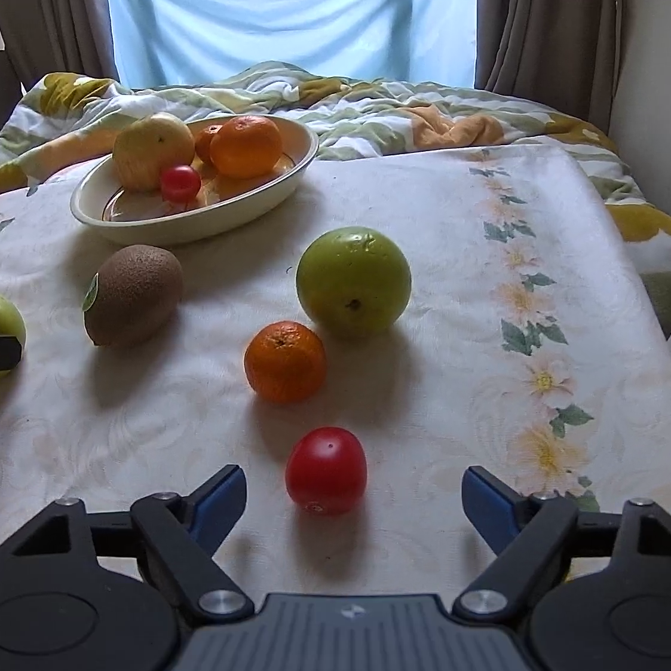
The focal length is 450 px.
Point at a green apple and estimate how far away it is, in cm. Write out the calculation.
Location: (354, 291)
Edges: (310, 244), (397, 319)
Span in the image = sqrt((397 - 310)^2 + (319 - 244)^2) = 115 px
True span ≈ 5.3 cm
Depth = focal length * true span / span in the image = 450 * 5.3 / 115 = 20.7 cm
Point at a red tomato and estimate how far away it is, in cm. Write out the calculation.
Location: (325, 469)
Edges: (284, 471), (367, 471)
Span in the image = 367 - 284 = 83 px
True span ≈ 2.6 cm
Depth = focal length * true span / span in the image = 450 * 2.6 / 83 = 14.1 cm
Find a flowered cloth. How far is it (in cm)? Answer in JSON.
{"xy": [464, 382], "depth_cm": 19.8}
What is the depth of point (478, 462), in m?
0.172
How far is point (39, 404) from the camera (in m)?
0.194
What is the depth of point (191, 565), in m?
0.067
